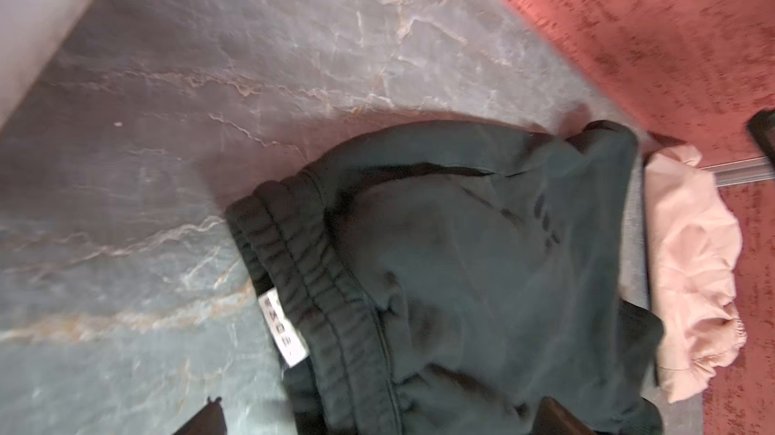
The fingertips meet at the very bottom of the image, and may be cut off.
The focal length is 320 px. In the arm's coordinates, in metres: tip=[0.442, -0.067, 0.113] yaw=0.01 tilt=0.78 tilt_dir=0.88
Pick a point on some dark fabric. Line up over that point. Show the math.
Dark fabric: at (435, 247)
Going straight down, the gripper lands at: (293, 360)
Offset right in the picture ≈ 0.085 m
Offset up in the picture ≈ 0.056 m
Picture right, in the arm's axes = (cos(yaw), sin(yaw)) = (cos(0.01), sin(0.01)) = (1.000, 0.010)
Picture up, in the arm's axes = (-sin(yaw), cos(yaw)) = (-0.010, 1.000)
Move = offset right × picture right + offset up × picture up = 0.085 × (1.000, 0.010) + 0.056 × (-0.010, 1.000) = (0.084, 0.057) m
Target = tip + move = (0.442, -0.067) + (0.084, 0.057) = (0.526, -0.010) m
Distance to move = √(0.084² + 0.057²) = 0.102 m
Already lined up (within 0.02 m)? 0.102 ≥ 0.02, so no
